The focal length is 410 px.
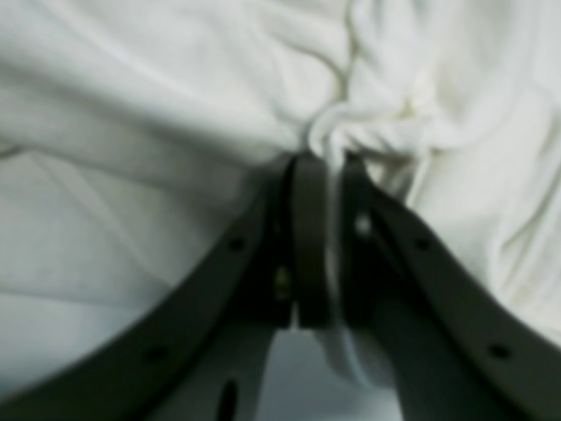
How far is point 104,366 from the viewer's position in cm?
5.8

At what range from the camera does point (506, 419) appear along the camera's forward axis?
46mm

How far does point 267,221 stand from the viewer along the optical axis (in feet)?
0.312

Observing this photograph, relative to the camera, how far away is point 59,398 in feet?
0.172

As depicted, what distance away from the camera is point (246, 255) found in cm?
8.3

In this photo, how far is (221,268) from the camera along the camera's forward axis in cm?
8.0

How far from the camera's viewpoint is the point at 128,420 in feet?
0.160

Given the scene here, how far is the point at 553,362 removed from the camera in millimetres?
52
